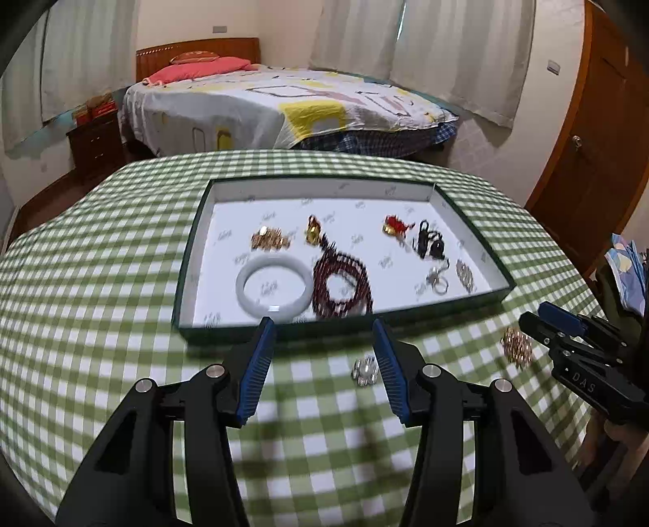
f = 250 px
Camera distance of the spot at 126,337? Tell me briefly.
It's roughly 16.0 cm from the lens.

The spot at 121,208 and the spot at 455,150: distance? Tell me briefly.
roughly 184.6 cm

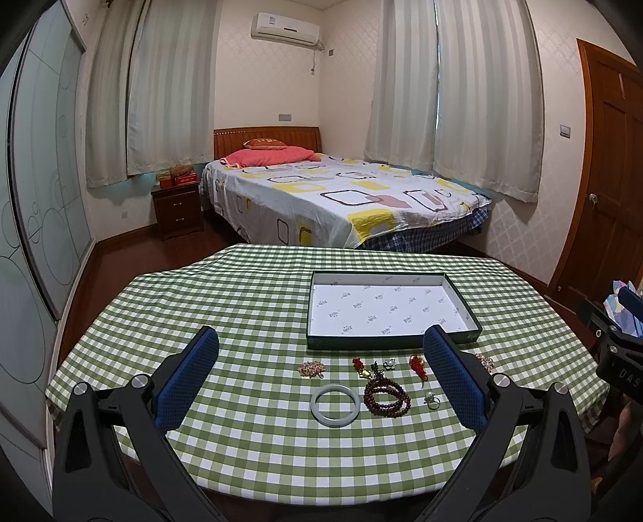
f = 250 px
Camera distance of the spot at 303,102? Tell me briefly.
It's roughly 264.0 cm from the lens.

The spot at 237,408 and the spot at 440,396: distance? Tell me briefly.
roughly 29.9 cm

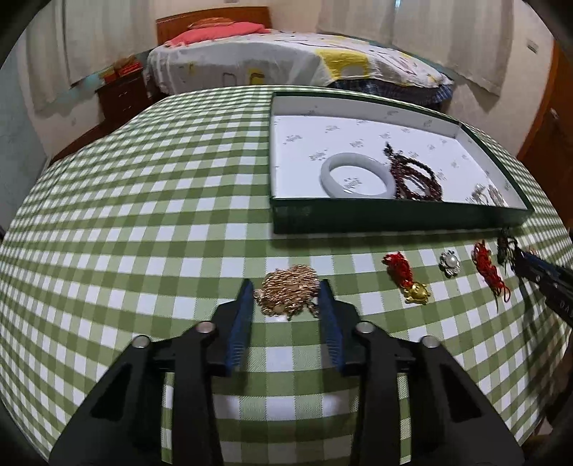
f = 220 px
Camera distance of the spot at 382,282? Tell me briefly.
It's roughly 13.2 cm from the lens.

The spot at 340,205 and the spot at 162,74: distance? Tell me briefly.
roughly 184.9 cm

